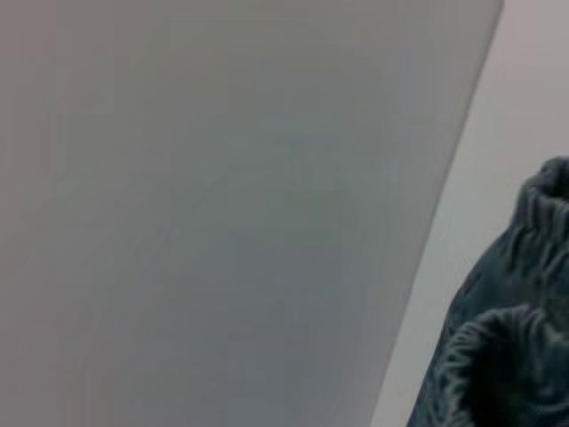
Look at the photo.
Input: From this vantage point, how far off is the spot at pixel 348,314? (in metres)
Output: 0.430 metres
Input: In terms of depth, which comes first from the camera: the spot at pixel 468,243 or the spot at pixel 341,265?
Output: the spot at pixel 468,243
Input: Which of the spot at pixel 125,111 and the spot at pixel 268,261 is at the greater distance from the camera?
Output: the spot at pixel 268,261
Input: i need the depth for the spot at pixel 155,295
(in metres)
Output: 0.395 metres
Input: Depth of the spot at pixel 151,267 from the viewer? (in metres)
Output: 0.385 metres
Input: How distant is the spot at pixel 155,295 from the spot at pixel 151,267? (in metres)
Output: 0.024 metres
